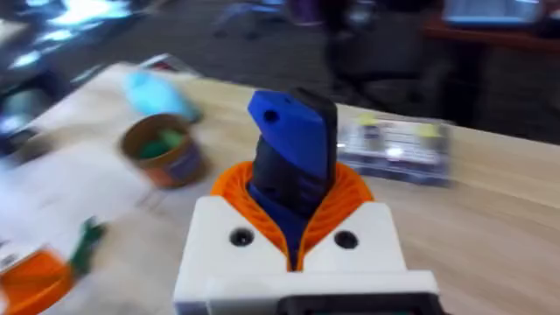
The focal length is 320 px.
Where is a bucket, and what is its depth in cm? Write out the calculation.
Location: (171, 169)
Edge pixels: (139, 122), (194, 177)
Size in the image = √((194 - 139)² + (177 - 122)²) = 78 px
True size ≈ 15.1 cm
Distance from the camera = focal length · true size / size in the image = 320 · 15.1 / 78 = 61.9 cm
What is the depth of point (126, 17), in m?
4.012
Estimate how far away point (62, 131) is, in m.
0.927
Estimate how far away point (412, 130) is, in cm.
57.7
